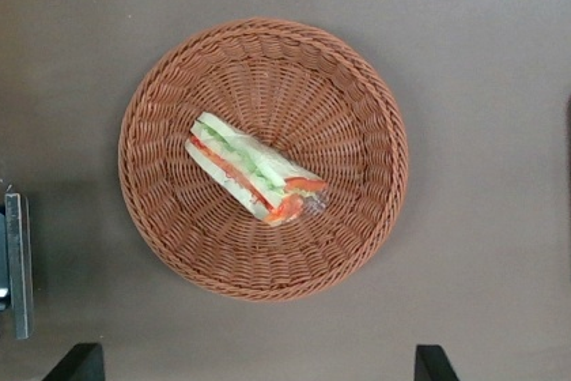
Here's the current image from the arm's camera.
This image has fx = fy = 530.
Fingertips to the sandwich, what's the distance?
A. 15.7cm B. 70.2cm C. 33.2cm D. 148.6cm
C.

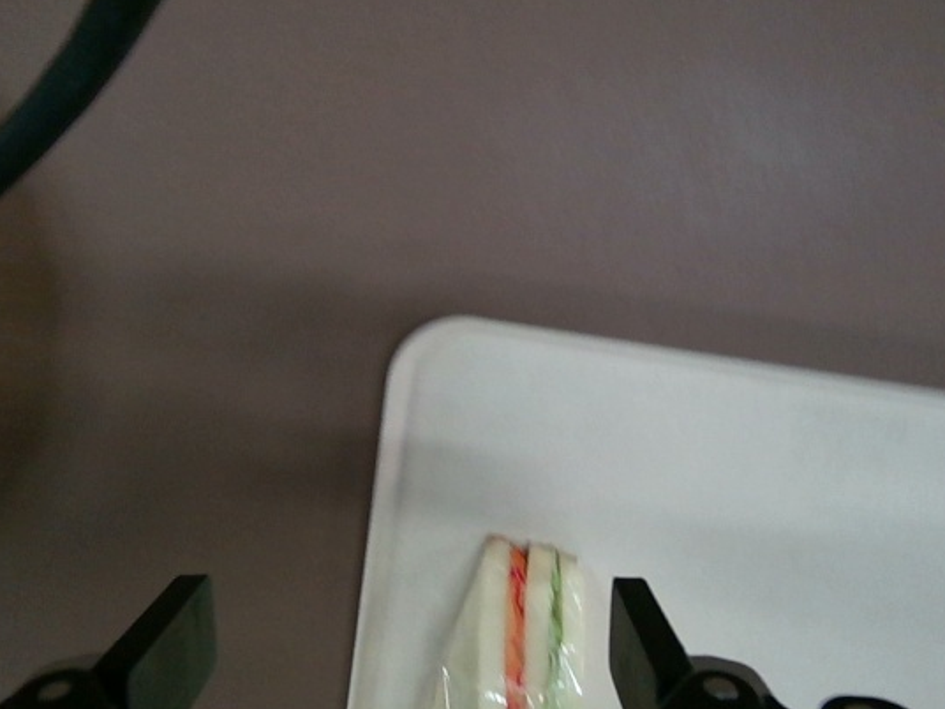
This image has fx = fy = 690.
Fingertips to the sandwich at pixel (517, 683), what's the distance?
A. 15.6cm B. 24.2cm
A.

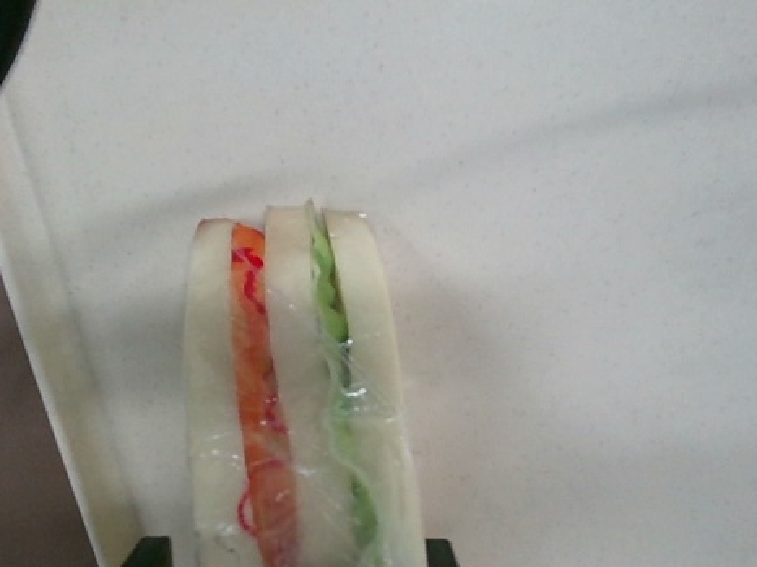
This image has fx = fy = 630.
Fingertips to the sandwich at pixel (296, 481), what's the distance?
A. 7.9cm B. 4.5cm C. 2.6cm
B.

